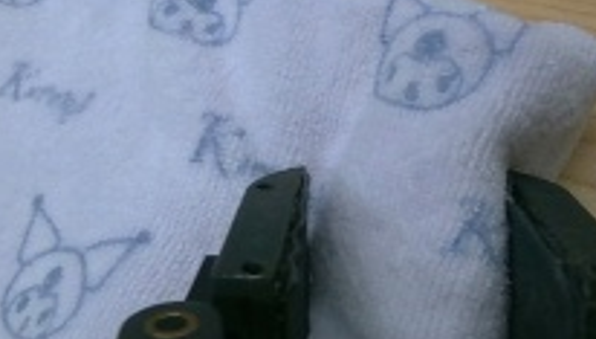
Query: is the point at <403, 114> nearer to camera compared to the towel at <96, 126>
Result: Yes
Query: Tell me how far into the scene the point at <554, 221> sits, measured from the camera. Report lengths in centimetres. Just the number.
Result: 7.2
Query: In this picture, how far from the camera is the point at <282, 152>? Report lengths in centimetres. Just the number.
Result: 9.8
Query: distance camera the point at <4, 140>
Report lengths in centimetres. Just the number.
Result: 12.9
Query: Compute the depth of the point at <528, 233> in camera coordinates. Report lengths in centimetres. Just the number.
Result: 7.3
Query: What's the camera's distance to the point at <88, 105>? Report lengths in centimetres. Just the number.
Result: 12.5
Query: Judge whether the point at <15, 215> lies more than 20cm away from the camera.
Result: No
Query: what's the real distance the point at <4, 140> to the towel at <96, 126>
Report lengths in centimetres. Just the number.
Result: 2.2
